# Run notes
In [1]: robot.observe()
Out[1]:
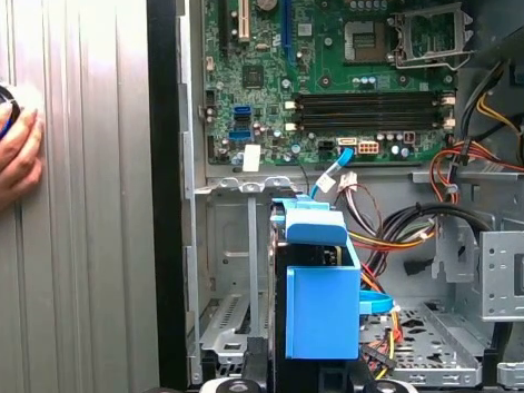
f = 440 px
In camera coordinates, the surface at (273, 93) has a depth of 431 millimeters.
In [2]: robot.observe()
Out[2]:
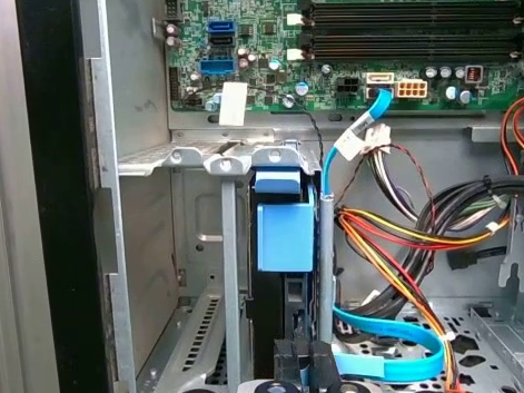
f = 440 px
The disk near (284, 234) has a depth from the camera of 165 millimeters.
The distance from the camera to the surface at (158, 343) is 258 millimeters.
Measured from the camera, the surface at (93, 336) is 160 millimeters away.
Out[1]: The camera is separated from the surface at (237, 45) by 431 millimeters.
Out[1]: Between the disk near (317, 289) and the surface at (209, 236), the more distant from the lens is the surface at (209, 236).
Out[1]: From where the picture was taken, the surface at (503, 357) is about 312 millimeters away.
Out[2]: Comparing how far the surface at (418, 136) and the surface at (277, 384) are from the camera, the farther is the surface at (418, 136).
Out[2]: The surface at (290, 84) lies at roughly 287 millimeters from the camera.
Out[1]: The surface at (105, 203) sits 472 millimeters from the camera.
